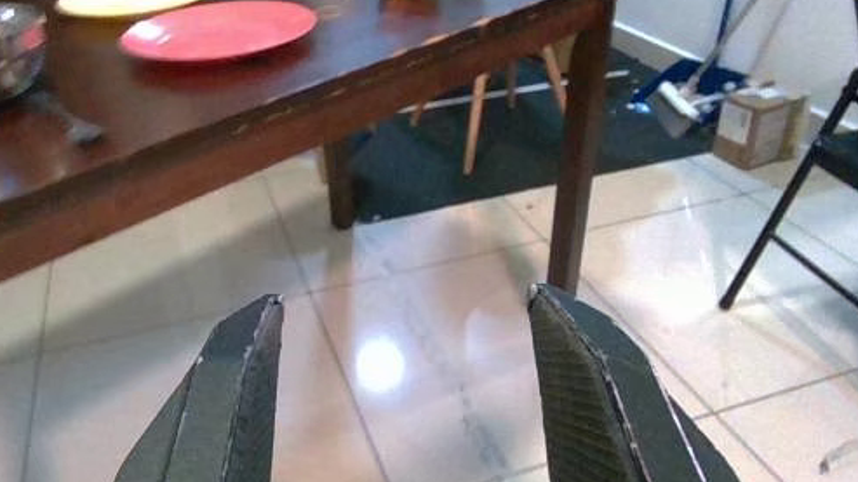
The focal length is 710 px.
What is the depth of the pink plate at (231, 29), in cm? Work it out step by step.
Actual size ≈ 21.5 cm
Edges: (120, 41), (316, 21)
Size in pixels = √((316 - 120)² + (41 - 21)²) = 197 px
Distance from the camera = focal length · actual size / size in pixels = 710 · 21.5 / 197 = 77.5 cm
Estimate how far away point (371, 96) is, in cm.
68.4
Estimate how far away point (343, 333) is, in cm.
136.9
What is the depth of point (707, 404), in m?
1.19
